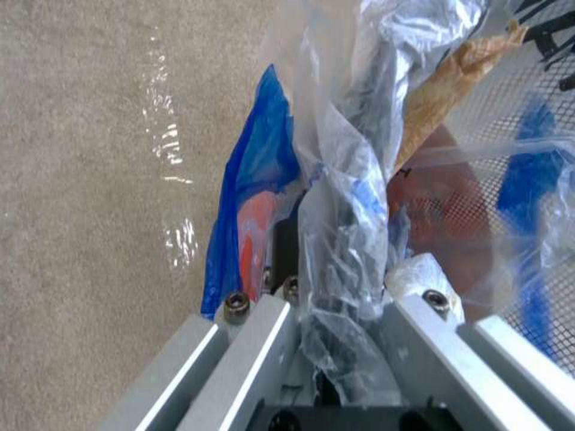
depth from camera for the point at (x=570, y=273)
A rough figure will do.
Around 21 cm
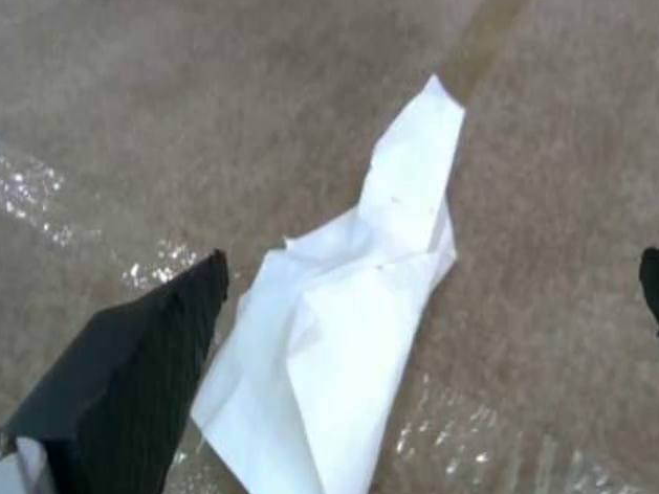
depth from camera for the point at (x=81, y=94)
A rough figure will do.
Around 49 cm
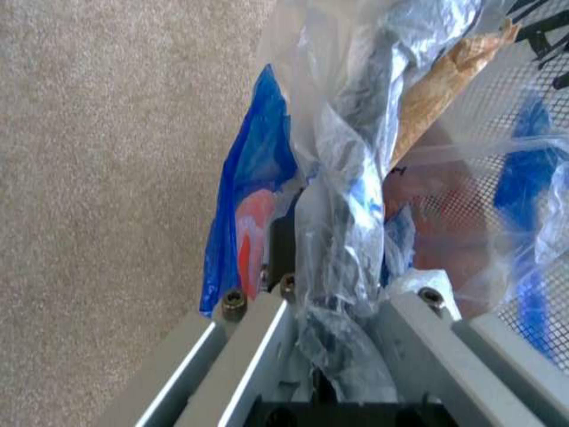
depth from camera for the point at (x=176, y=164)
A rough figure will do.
Around 35 cm
